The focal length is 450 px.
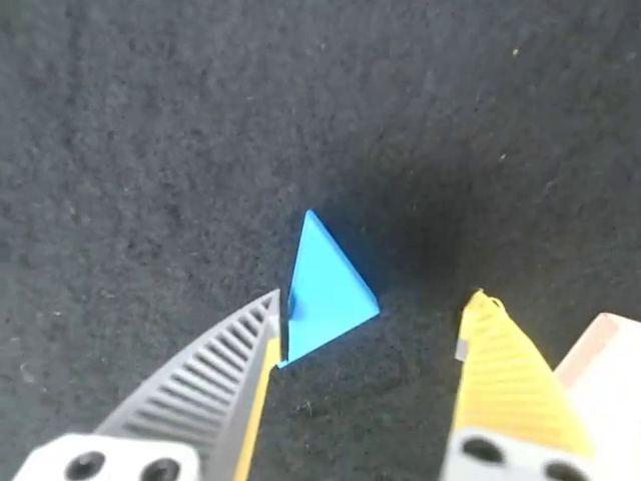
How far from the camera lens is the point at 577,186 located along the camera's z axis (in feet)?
0.351

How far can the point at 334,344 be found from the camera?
0.130m

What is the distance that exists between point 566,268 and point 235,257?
0.277 ft

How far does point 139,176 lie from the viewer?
108 mm

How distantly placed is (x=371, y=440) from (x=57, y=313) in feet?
0.335

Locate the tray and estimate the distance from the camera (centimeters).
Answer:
(605, 347), 12.5 centimeters

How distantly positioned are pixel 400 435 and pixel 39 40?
0.472 feet

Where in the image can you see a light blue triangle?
(326, 290)

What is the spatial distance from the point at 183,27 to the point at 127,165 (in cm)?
3.4

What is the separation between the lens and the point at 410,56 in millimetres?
95

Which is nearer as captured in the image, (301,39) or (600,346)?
(301,39)

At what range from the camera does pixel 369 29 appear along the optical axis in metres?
0.093

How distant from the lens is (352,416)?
14.3 centimetres

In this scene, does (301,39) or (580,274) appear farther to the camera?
(580,274)

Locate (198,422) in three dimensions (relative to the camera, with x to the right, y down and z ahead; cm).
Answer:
(-2.0, 3.3, 8.2)

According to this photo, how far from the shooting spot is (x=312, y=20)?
0.092 metres

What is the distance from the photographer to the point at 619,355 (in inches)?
4.95

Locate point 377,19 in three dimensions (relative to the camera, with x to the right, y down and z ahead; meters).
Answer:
(0.013, -0.043, 0.092)

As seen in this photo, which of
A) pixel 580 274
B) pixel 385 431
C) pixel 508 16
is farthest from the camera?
pixel 385 431
